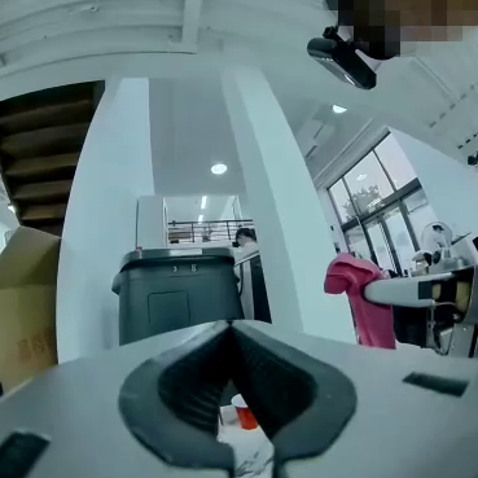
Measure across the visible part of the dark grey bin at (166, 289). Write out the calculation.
Real size ≈ 52.2 cm
Edge pixels: (119, 299), (237, 280)
Size in pixels = √((237 − 119)² + (299 − 280)²) = 120 px
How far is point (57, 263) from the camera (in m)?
0.711
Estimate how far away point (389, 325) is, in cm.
16.4
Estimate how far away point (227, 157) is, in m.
4.686
